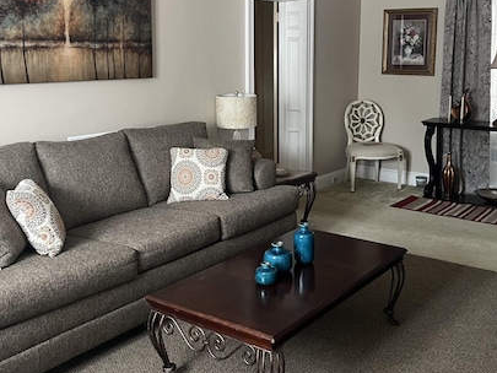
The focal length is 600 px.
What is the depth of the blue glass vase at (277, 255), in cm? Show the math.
Edges: (265, 250), (291, 269)
True span ~ 15.1 cm
Span in the image = sqrt((291 - 265)**2 + (269 - 250)**2) = 32 px
Distance = focal length * true span / span in the image = 600 * 15.1 / 32 = 283.1 cm
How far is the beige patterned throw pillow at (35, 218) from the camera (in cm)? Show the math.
Edges: (17, 184), (60, 253)
True span ~ 38.7 cm
Span in the image = sqrt((60 - 17)**2 + (253 - 184)**2) = 81 px
Distance = focal length * true span / span in the image = 600 * 38.7 / 81 = 286.7 cm
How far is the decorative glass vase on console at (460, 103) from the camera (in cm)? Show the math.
Edges: (464, 89), (466, 121)
True span ~ 32.6 cm
Span in the image = sqrt((466 - 464)**2 + (121 - 89)**2) = 32 px
Distance = focal length * true span / span in the image = 600 * 32.6 / 32 = 611.2 cm
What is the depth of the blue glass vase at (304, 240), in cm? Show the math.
Edges: (304, 222), (303, 265)
True span ~ 21.1 cm
Span in the image = sqrt((304 - 303)**2 + (265 - 222)**2) = 43 px
Distance = focal length * true span / span in the image = 600 * 21.1 / 43 = 294.4 cm
